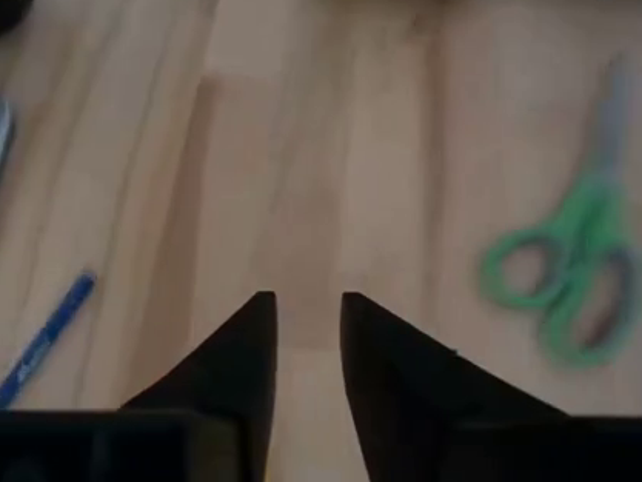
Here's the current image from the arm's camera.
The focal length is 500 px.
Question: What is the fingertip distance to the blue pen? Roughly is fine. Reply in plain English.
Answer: I'd put it at 19 centimeters.

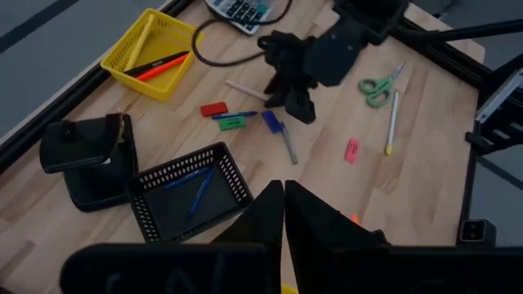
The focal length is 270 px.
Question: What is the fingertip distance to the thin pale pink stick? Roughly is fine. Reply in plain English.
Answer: I'd put it at 44 centimeters.

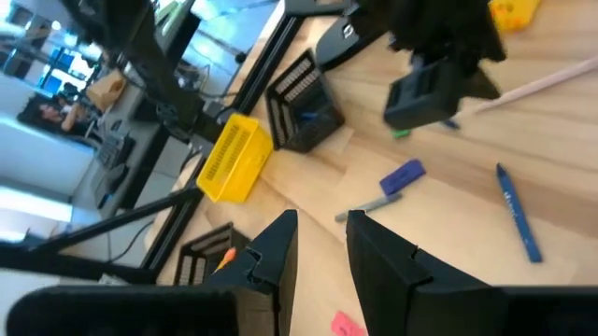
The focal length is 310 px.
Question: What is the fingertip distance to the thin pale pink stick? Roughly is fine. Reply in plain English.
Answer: I'd put it at 30 centimeters.

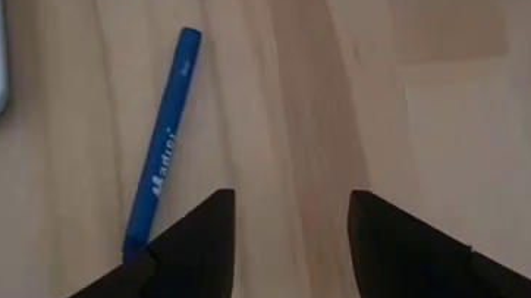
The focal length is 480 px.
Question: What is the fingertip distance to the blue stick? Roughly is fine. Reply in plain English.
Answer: I'd put it at 7 centimeters.

